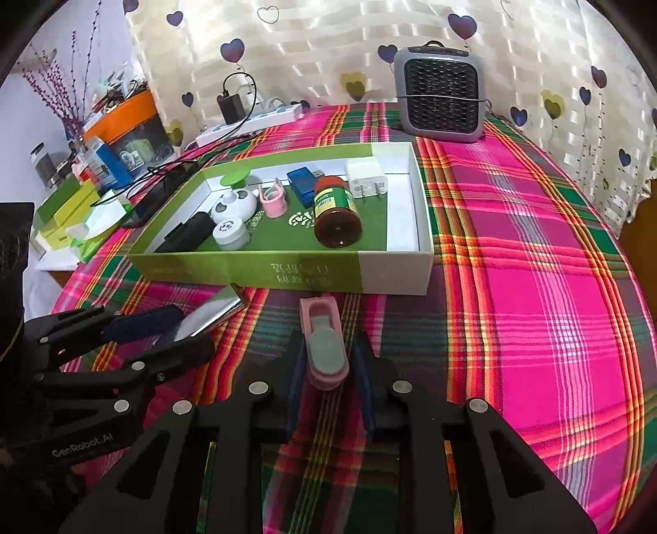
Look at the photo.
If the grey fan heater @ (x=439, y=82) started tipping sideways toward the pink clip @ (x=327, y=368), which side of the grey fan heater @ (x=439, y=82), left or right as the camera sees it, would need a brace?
Left
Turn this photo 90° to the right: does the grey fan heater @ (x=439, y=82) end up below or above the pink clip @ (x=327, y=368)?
Below
